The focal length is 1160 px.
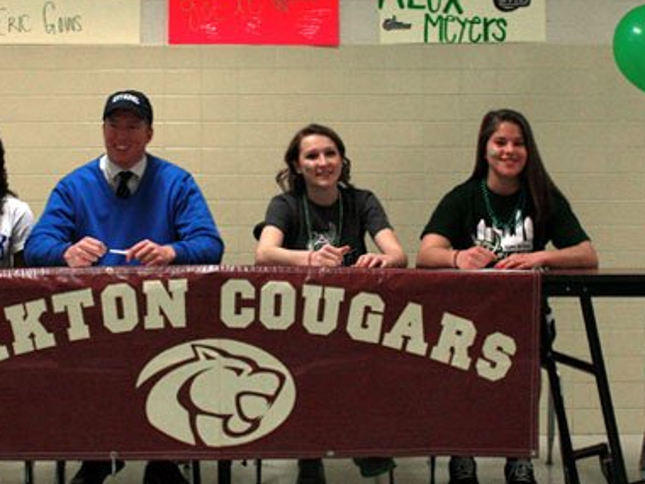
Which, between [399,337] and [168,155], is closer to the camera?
[399,337]

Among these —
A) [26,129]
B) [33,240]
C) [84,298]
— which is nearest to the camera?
[84,298]

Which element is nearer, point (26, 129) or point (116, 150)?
point (116, 150)

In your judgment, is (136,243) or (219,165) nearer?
(136,243)

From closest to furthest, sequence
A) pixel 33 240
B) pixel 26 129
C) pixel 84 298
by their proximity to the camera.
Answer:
pixel 84 298 < pixel 33 240 < pixel 26 129

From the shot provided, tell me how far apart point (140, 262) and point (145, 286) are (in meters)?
0.42

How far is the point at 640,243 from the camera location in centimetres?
527

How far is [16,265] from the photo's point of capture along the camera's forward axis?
13.2 ft

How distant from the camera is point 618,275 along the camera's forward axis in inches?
127

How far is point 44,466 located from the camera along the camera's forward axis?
436cm

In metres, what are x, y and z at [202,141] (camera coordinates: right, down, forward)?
(-0.53, -0.45, 5.14)

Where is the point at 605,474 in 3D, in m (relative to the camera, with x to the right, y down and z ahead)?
(0.97, 0.80, 4.08)

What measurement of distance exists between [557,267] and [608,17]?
6.58 ft

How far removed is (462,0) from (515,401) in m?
2.46

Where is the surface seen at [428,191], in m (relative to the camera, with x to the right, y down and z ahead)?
(0.47, -0.23, 5.22)

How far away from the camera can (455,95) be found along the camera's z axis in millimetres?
5234

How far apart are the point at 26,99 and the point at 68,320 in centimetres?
218

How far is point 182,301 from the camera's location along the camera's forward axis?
3.19 meters

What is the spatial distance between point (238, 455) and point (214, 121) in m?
2.26

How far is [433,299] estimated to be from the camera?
3242 millimetres

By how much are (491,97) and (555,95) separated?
0.29m

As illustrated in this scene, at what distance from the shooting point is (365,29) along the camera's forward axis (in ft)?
17.1

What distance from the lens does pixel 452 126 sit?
5236 mm
